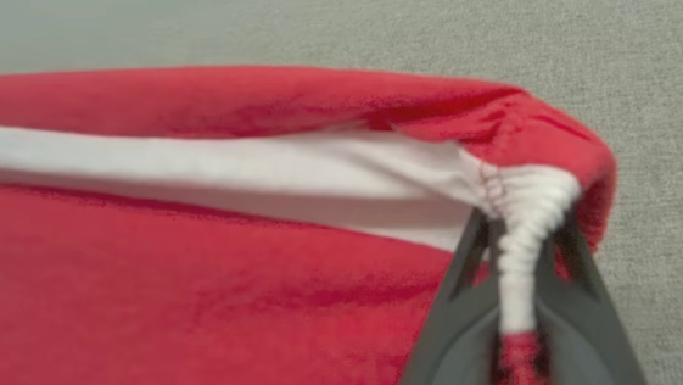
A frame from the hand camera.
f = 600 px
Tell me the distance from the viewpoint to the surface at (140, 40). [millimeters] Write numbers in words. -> Three hundred ninety-one millimetres.
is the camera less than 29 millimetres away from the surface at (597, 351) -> No.
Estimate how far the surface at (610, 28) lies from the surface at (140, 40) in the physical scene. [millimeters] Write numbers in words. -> Two hundred seventy-seven millimetres.
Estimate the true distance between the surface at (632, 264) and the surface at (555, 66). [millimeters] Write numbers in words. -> One hundred two millimetres.
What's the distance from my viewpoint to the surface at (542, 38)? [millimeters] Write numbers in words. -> Two hundred forty-three millimetres.
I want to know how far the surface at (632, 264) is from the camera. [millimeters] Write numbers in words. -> One hundred forty-nine millimetres.
